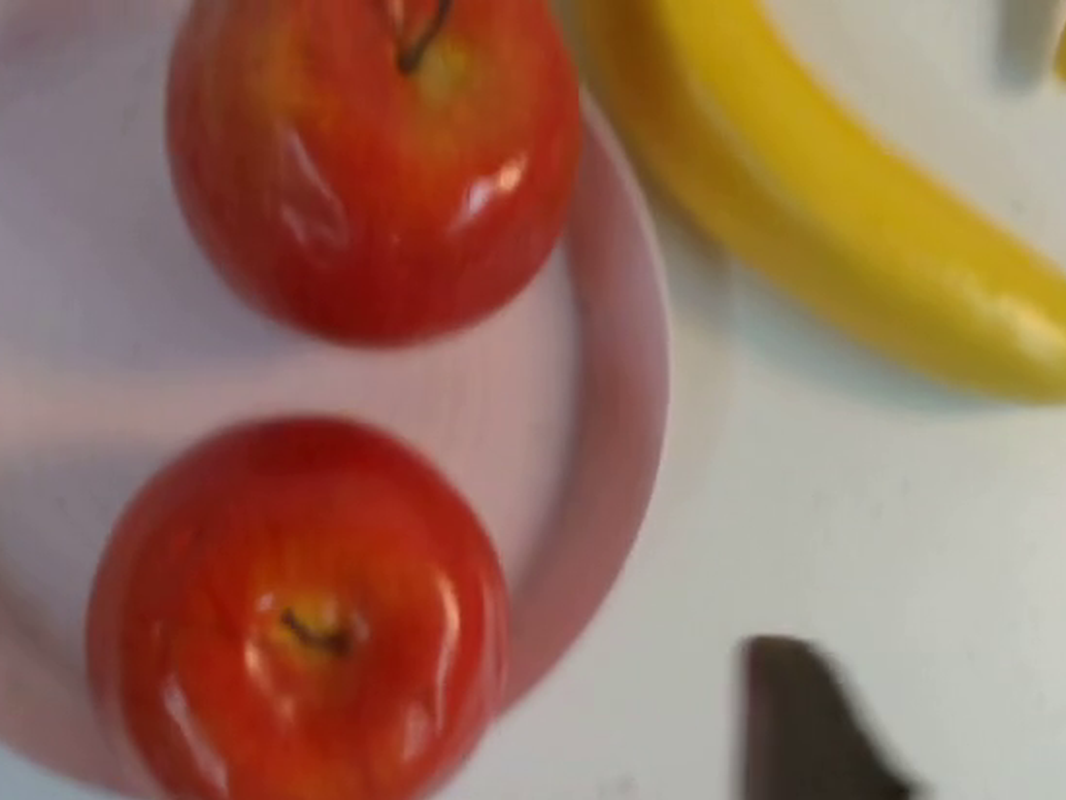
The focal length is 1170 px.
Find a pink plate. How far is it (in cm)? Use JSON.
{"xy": [80, 348], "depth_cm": 27.6}
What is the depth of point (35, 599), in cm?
27.1
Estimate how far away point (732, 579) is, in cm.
29.3
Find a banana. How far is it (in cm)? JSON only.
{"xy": [779, 175], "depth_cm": 26.2}
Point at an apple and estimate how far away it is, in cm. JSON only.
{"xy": [373, 154], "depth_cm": 20.6}
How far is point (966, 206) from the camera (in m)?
0.280
